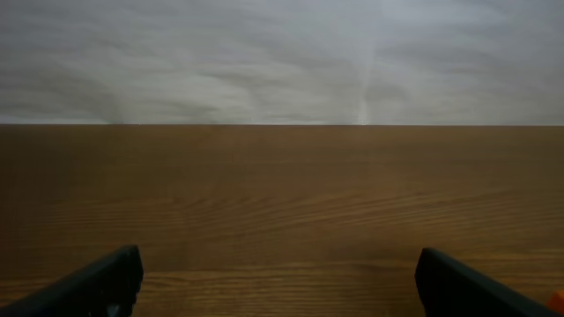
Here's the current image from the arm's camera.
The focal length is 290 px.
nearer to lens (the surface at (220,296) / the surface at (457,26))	surface at (220,296)
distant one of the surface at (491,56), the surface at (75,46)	surface at (491,56)
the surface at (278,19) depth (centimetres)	54
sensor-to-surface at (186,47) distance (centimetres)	55
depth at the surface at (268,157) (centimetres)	52
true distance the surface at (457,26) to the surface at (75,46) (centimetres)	75
